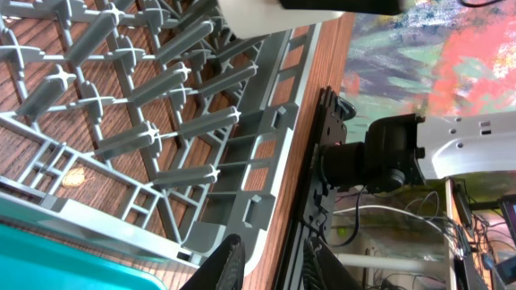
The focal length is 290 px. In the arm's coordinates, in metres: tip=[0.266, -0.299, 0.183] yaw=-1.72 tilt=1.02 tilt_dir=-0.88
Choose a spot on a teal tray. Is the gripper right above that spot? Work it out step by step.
Teal tray: pixel (42, 273)
Spot straight below the gripper: (143, 232)
Error right in the picture ~ -0.023 m
Error up in the picture ~ -0.031 m
Picture right, in the arm's axes = (cos(yaw), sin(yaw)) = (cos(-1.72), sin(-1.72)) = (-0.149, -0.989)
Picture up, in the arm's axes = (-sin(yaw), cos(yaw)) = (0.989, -0.149)
Move = error right * picture right + error up * picture up = -0.023 * (-0.149, -0.989) + (-0.031) * (0.989, -0.149) = (-0.027, 0.027) m
New position = tip + move = (0.266, -0.299) + (-0.027, 0.027) = (0.239, -0.272) m
Length of the move = sqrt((-0.027)**2 + 0.027**2) = 0.038 m
Lined up (within 0.02 m)? 0.038 >= 0.02, so no
